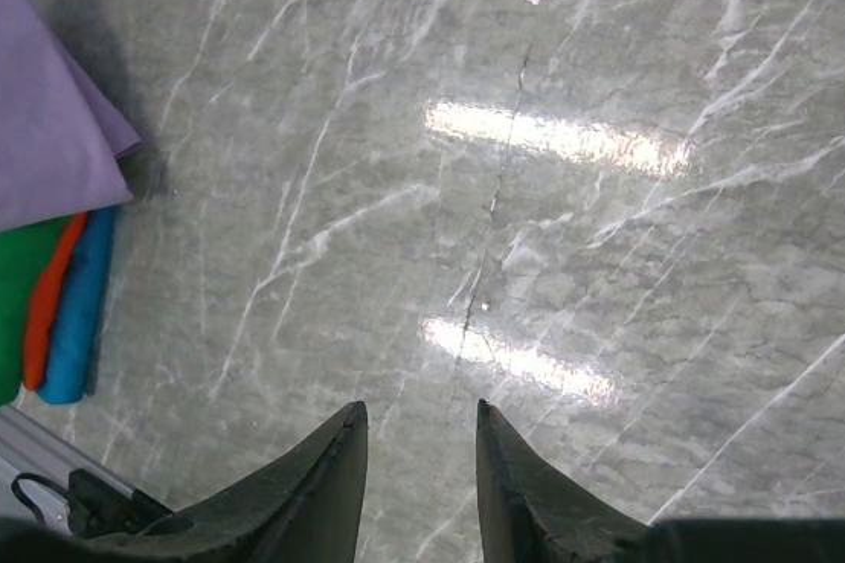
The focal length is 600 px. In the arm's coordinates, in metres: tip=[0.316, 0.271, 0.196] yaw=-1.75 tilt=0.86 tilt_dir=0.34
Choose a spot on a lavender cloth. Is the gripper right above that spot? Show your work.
Lavender cloth: at (34, 139)
Where the gripper would land: (614, 332)
Gap right in the picture: about -0.363 m
Gap up in the picture: about 0.113 m
Picture right, in the arm's axes = (cos(yaw), sin(yaw)) = (cos(-1.75), sin(-1.75)) = (-0.178, -0.984)
Picture up, in the arm's axes = (-sin(yaw), cos(yaw)) = (0.984, -0.178)
Move = gap right * picture right + gap up * picture up = -0.363 * (-0.178, -0.984) + 0.113 * (0.984, -0.178) = (0.176, 0.337) m
Goal = tip + move = (0.316, 0.271) + (0.176, 0.337) = (0.492, 0.608) m
Distance to move = sqrt(0.176^2 + 0.337^2) = 0.380 m
Lined up (within 0.02 m)? 0.380 >= 0.02, so no
